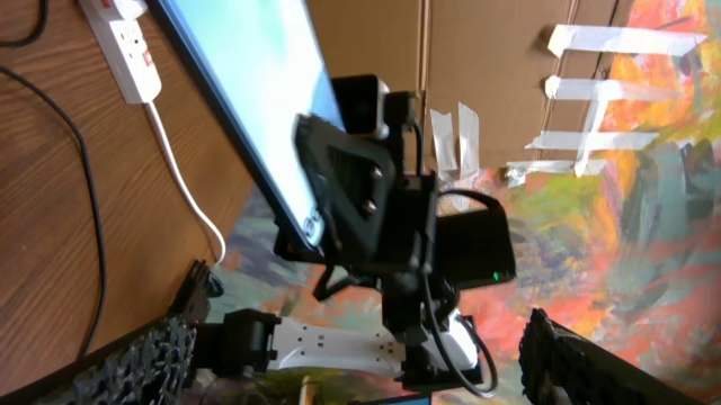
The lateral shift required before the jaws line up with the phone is 4 cm to the left.
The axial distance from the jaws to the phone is 6 cm.
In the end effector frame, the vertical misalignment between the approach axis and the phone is 7 cm up.
